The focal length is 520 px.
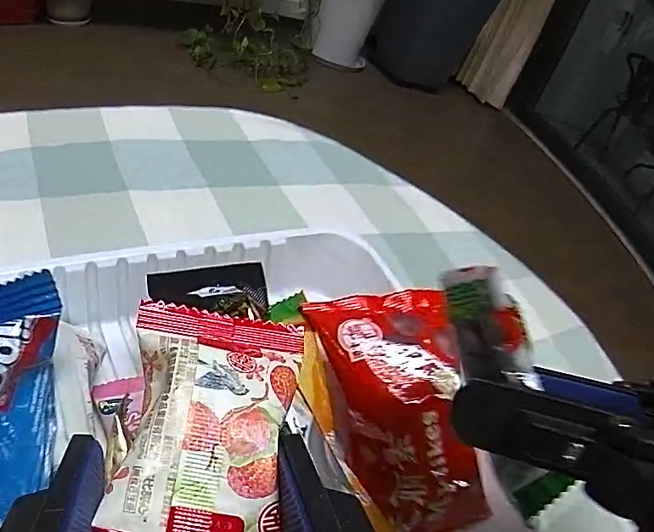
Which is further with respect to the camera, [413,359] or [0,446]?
[413,359]

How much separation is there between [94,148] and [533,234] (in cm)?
162.4

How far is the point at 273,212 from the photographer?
1.203 feet

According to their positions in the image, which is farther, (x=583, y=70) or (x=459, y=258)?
(x=583, y=70)

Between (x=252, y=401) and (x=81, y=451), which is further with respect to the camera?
(x=252, y=401)

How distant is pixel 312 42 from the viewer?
1.92 m

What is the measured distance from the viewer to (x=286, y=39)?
1.85 m

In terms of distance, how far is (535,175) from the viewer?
2113 millimetres

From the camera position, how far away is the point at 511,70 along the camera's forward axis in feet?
7.66

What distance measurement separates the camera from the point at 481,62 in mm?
2337

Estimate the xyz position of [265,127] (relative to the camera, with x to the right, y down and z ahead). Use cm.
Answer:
(-5.0, -12.0, 44.3)

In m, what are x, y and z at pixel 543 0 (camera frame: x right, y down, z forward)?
(1.090, -1.224, 2.089)

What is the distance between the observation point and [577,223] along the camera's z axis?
77.86 inches

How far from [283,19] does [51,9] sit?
875 mm

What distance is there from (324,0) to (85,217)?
1.80 meters

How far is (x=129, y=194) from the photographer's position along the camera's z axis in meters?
0.32

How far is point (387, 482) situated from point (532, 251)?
155.4 cm
